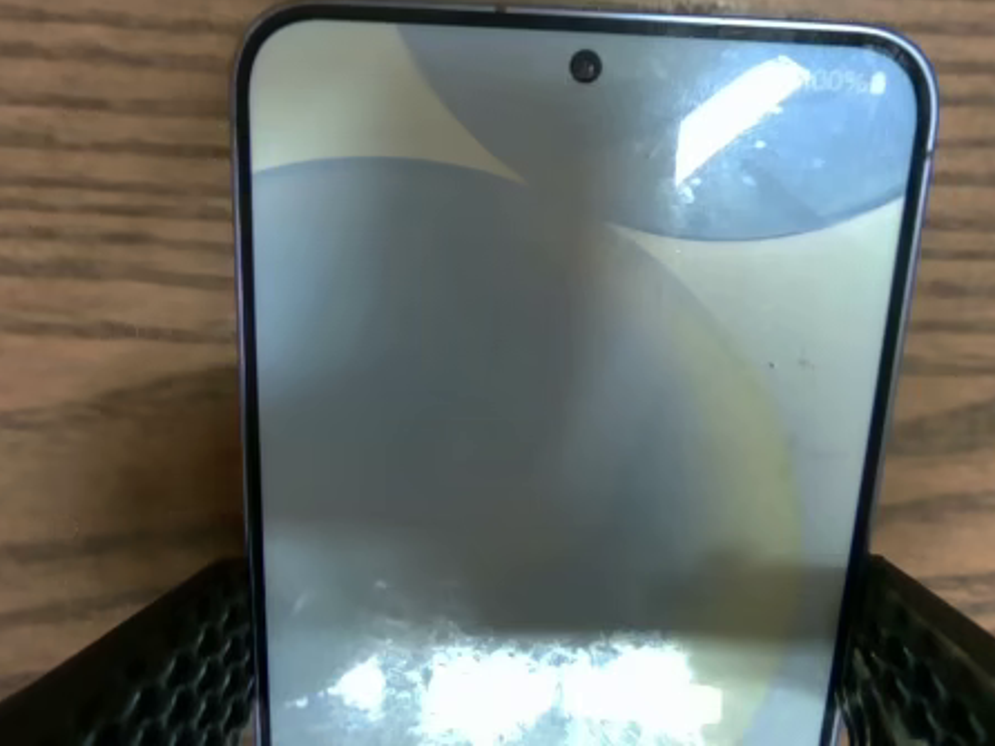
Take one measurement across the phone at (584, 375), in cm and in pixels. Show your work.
True span ≈ 7.4 cm
Edges: (241, 372), (892, 379)
Span in pixels = √((892 − 241)² + (379 − 372)²) = 651 px
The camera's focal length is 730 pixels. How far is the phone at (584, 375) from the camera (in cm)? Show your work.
Distance = focal length × true span / span in pixels = 730 × 7.4 / 651 = 8.3 cm
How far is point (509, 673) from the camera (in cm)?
8.9
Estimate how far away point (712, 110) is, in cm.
7.5
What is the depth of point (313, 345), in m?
0.080
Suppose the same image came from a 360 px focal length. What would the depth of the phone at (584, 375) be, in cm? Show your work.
Distance = focal length × true span / span in pixels = 360 × 7.4 / 651 = 4.1 cm
